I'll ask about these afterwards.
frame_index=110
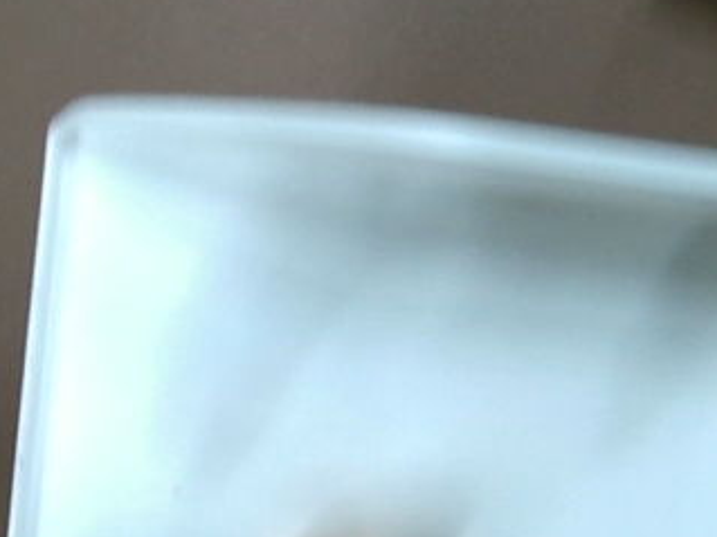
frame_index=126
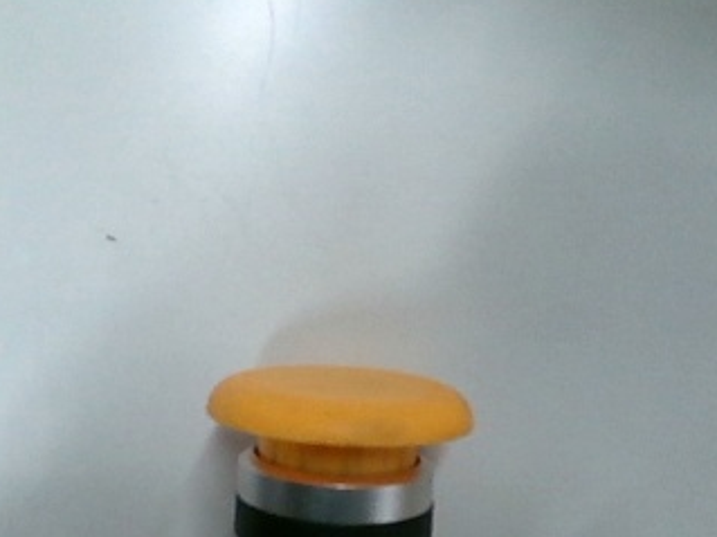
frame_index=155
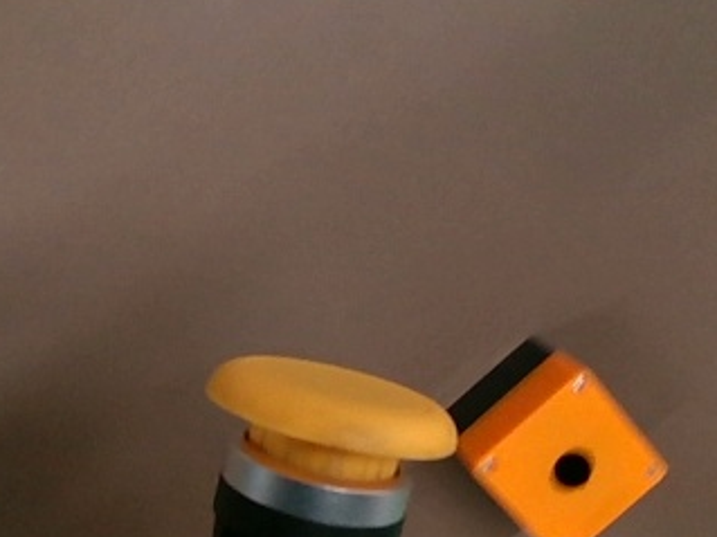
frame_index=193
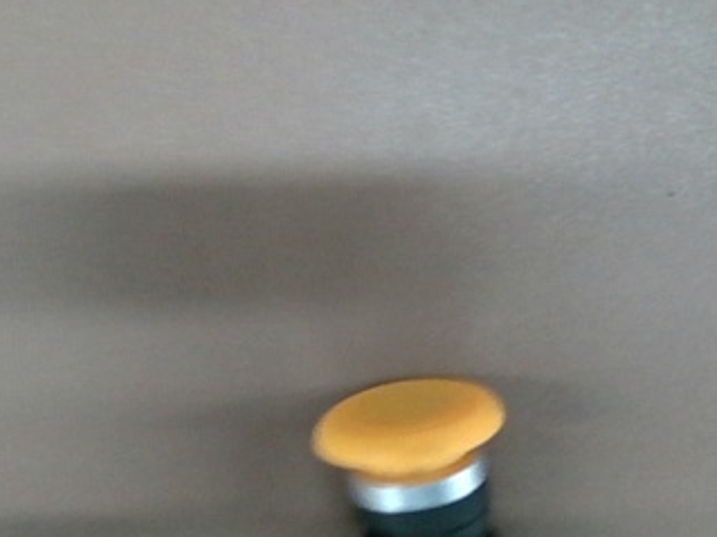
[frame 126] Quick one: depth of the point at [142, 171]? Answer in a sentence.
The camera is 15.1 cm from the point at [142, 171].
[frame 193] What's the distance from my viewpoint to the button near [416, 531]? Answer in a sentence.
The depth is 18.1 cm.
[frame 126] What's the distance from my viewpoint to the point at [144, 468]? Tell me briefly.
15.2 cm.
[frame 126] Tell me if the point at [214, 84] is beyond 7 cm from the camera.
yes
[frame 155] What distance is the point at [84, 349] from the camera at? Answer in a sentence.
It's roughly 42.9 cm from the lens.
